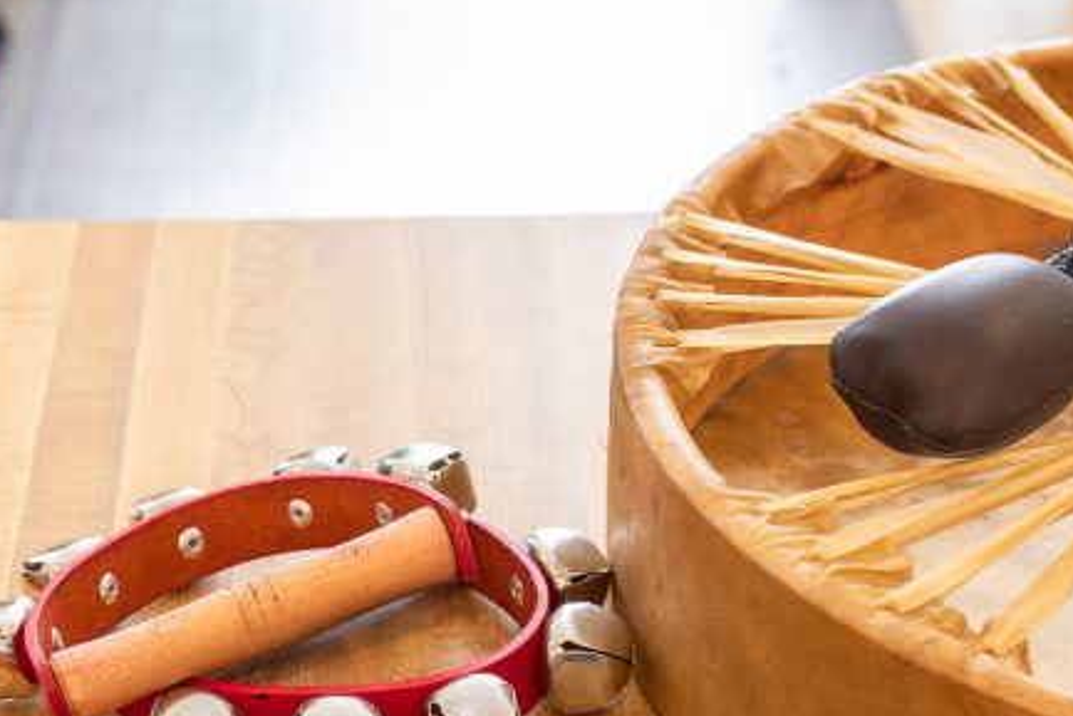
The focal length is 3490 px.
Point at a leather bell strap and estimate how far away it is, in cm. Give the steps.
Location: (278, 533)
Edge pixels: (35, 603), (546, 593)
Span in the image = √((546 - 35)² + (603 - 593)²) = 511 px
True span ≈ 12.9 cm
Distance = focal length · true span / span in the image = 3490 · 12.9 / 511 = 88.1 cm
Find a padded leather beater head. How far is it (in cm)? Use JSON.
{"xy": [967, 355], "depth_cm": 77.6}
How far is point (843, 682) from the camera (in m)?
0.77
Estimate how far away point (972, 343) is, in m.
0.78
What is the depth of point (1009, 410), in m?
0.78
